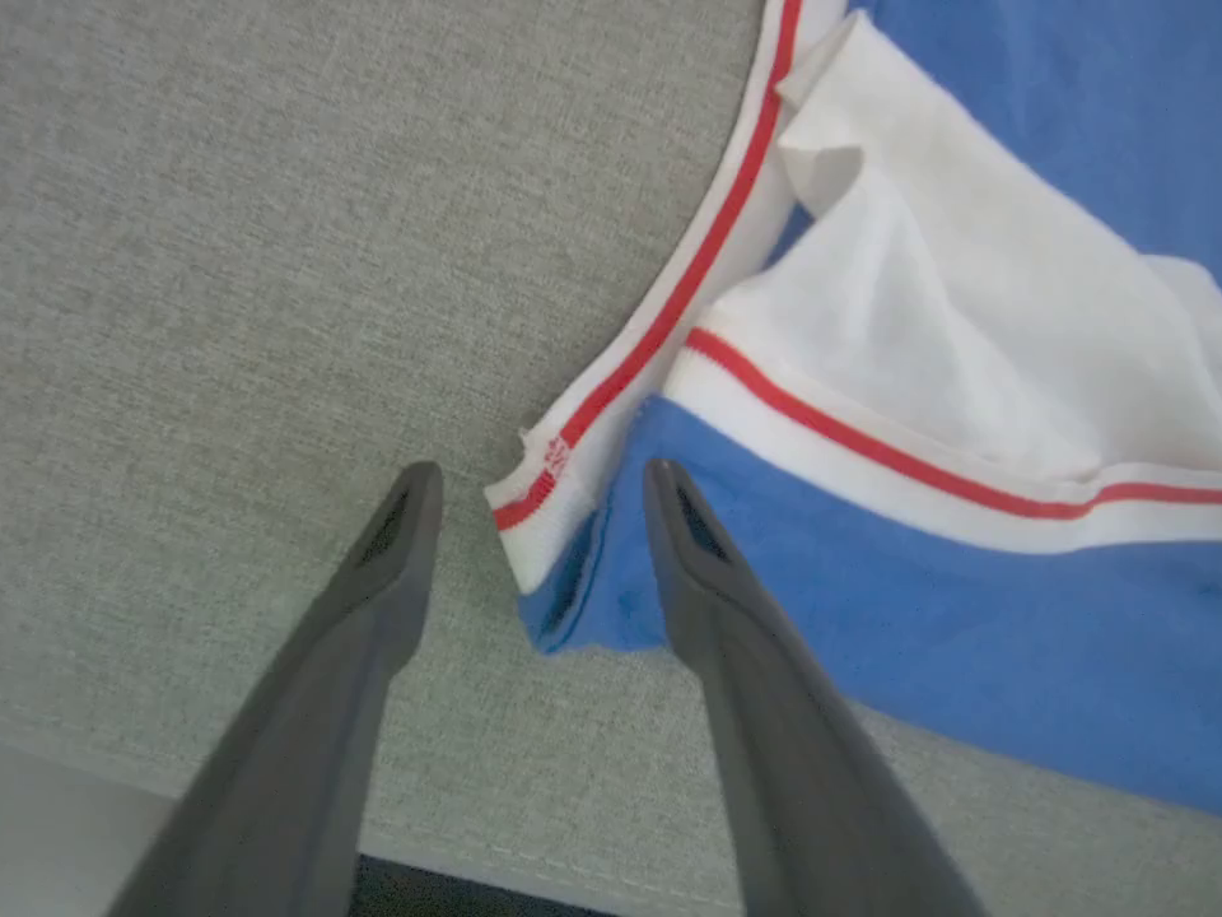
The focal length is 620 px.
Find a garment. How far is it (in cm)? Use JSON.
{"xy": [966, 409], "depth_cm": 12.8}
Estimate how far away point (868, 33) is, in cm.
12.8
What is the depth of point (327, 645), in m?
0.074
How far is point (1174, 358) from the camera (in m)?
0.131
